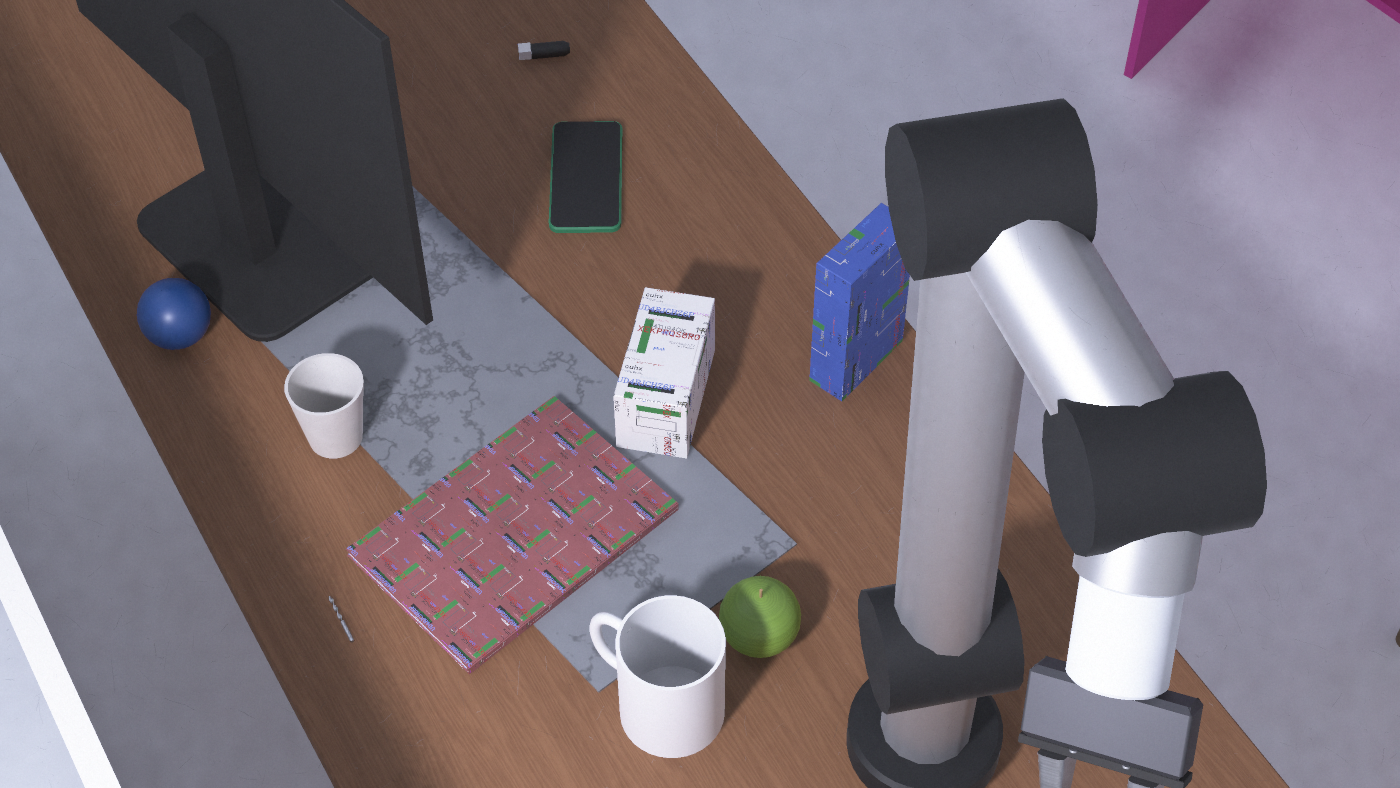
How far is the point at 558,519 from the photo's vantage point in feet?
6.277

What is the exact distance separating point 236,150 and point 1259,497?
106.4 centimetres

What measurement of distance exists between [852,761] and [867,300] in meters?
0.409

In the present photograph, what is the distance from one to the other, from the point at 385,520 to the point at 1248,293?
1472 mm

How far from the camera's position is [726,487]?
1.946 m

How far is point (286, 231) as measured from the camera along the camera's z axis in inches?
83.40

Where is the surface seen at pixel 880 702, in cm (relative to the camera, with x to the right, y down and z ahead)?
(13.7, 23.4, 166.2)

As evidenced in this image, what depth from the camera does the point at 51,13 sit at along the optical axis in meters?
2.323

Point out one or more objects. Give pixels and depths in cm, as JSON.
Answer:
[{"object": "book", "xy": [511, 533], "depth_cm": 190.4}, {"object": "plug", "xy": [543, 50], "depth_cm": 226.8}]

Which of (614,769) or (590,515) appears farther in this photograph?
(590,515)

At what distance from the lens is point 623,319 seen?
6.781ft

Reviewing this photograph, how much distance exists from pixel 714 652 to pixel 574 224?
530 millimetres

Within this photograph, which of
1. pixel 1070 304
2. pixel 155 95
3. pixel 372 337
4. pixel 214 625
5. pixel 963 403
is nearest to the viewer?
pixel 1070 304

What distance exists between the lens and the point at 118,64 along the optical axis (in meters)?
2.276

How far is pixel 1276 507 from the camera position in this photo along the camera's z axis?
2.741m

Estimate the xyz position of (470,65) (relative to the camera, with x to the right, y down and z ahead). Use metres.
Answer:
(-0.238, -0.340, 2.274)

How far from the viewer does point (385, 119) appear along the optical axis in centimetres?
172.0

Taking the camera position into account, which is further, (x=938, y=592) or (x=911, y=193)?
(x=938, y=592)
